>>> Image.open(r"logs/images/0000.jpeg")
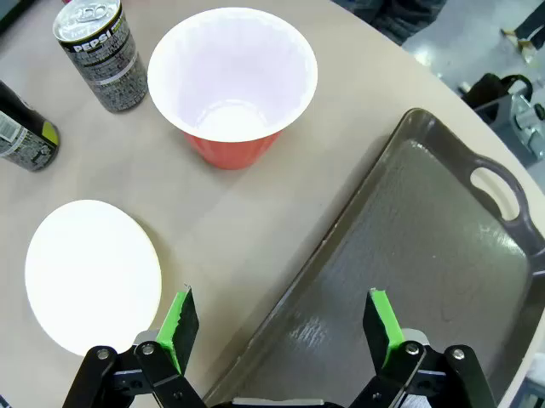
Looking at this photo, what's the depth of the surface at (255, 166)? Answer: 0.262 m
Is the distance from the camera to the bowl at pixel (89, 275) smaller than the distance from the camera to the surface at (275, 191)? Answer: yes
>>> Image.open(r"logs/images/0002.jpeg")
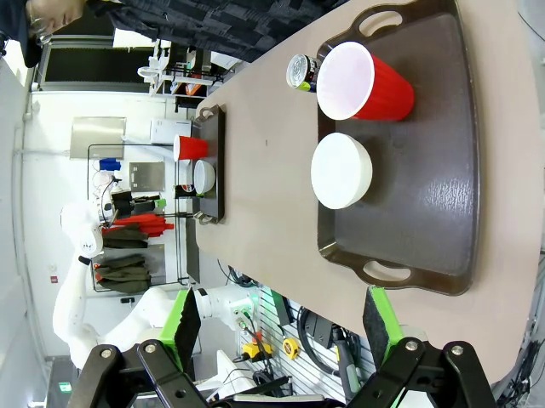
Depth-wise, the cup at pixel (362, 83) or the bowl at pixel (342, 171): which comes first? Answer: the cup
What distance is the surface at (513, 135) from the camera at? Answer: 0.262 m
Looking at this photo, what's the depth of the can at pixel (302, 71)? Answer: 0.471 m
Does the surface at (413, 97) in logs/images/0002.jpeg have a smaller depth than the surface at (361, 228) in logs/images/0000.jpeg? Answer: no
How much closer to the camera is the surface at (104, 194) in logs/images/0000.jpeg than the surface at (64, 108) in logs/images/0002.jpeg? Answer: 3.356 m
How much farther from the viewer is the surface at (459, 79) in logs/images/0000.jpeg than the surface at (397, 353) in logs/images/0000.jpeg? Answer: 0.987 m
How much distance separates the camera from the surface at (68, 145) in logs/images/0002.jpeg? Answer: 3.669 m
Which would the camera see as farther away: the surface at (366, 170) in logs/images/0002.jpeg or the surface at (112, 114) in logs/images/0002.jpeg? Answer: the surface at (112, 114) in logs/images/0002.jpeg
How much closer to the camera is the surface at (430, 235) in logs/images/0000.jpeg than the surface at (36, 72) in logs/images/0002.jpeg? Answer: 2.981 m
